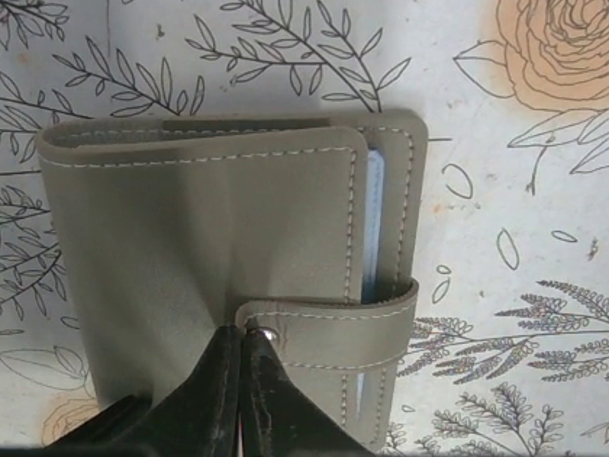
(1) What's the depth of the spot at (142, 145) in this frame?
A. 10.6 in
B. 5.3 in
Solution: B. 5.3 in
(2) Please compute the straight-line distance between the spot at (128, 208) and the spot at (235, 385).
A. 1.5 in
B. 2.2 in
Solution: B. 2.2 in
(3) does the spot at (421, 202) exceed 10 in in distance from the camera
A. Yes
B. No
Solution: B. No
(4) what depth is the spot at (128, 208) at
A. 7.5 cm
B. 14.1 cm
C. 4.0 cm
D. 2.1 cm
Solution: B. 14.1 cm
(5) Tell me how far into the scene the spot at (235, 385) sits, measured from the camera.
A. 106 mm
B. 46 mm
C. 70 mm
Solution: A. 106 mm
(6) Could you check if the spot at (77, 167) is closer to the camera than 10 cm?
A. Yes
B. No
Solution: B. No
